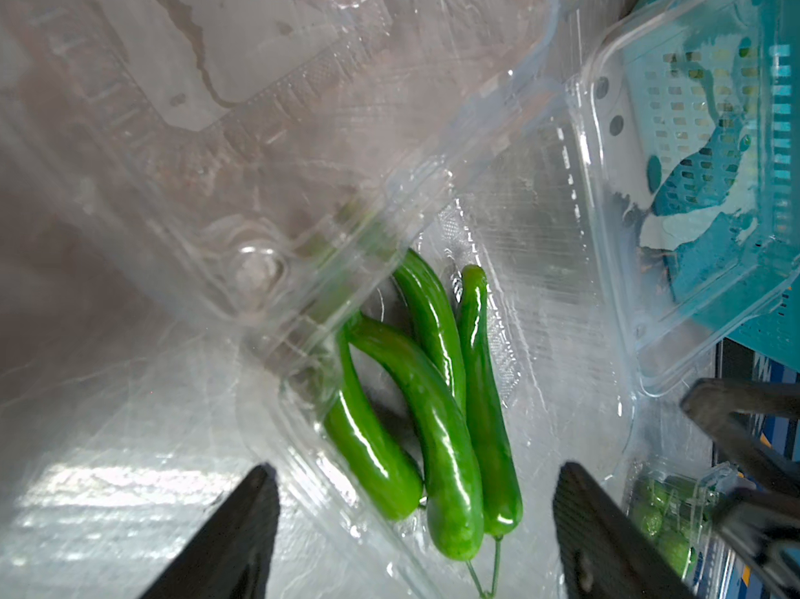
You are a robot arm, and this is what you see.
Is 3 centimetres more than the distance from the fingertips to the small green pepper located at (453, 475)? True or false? False
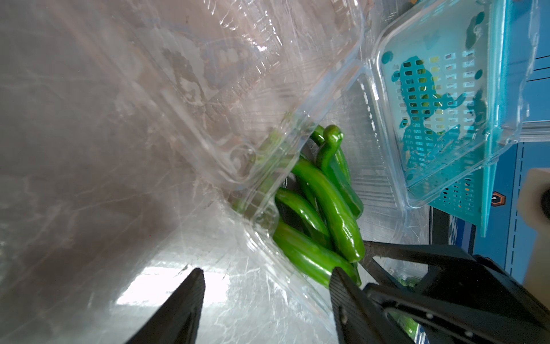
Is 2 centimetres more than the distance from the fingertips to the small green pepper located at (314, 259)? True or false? False
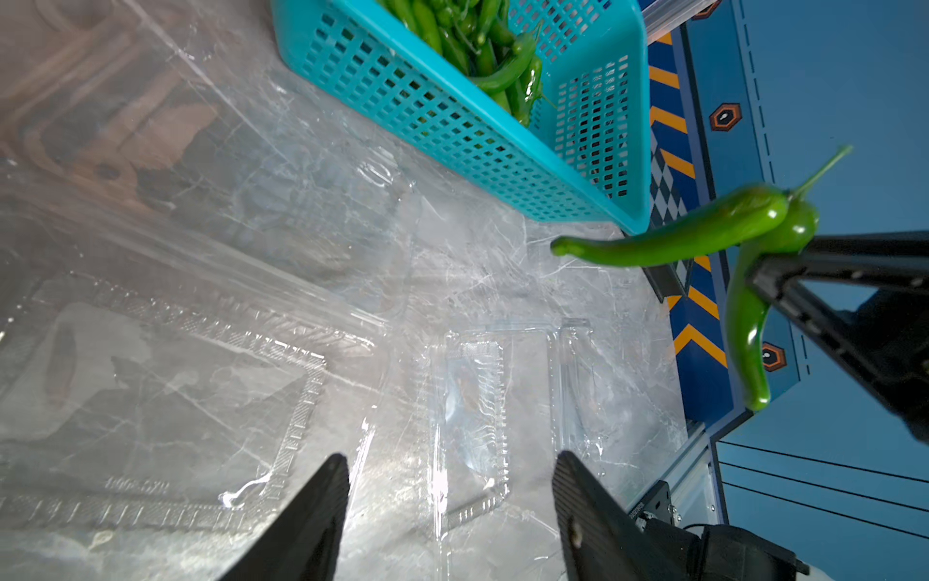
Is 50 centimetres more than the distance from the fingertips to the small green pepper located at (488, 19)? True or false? True
